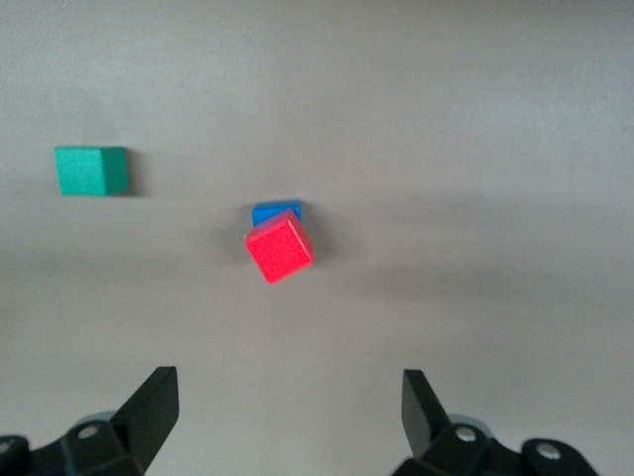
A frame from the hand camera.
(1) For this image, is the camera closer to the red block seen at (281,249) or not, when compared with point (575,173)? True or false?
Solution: true
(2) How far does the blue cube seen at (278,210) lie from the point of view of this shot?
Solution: 402 millimetres
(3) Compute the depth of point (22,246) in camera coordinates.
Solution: 452 millimetres
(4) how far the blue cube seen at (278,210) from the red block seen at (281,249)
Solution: 59 millimetres
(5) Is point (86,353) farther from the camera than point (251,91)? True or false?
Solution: true
